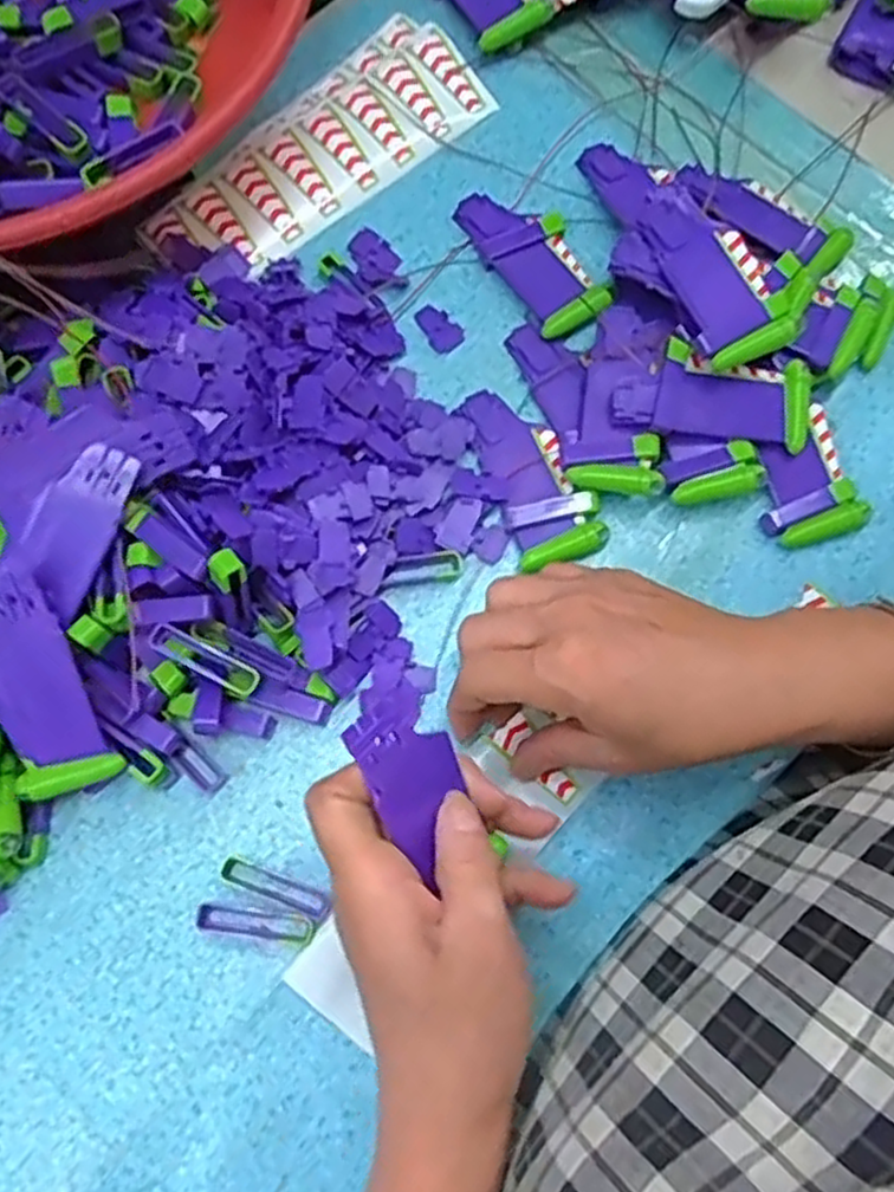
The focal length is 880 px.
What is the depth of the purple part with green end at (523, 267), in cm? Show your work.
Opposite edges: (476, 194), (573, 333)
Actual span ≈ 8.4 cm
Apparent span = sqrt((573 - 476)^2 + (333 - 194)^2) = 169 px
Distance = focal length * actual span / apparent span = 880 * 8.4 / 169 = 43.7 cm
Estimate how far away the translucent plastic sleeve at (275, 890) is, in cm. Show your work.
Opposite edges: (224, 862), (330, 911)
Actual span ≈ 4.8 cm
Apparent span = sqrt((330 - 224)^2 + (911 - 862)^2) = 117 px
Distance = focal length * actual span / apparent span = 880 * 4.8 / 117 = 36.1 cm
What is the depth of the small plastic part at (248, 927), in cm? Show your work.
Opposite edges: (196, 917), (314, 934)
Actual span ≈ 4.9 cm
Apparent span = sqrt((314 - 196)^2 + (934 - 917)^2) = 119 px
Distance = focal length * actual span / apparent span = 880 * 4.9 / 119 = 36.2 cm
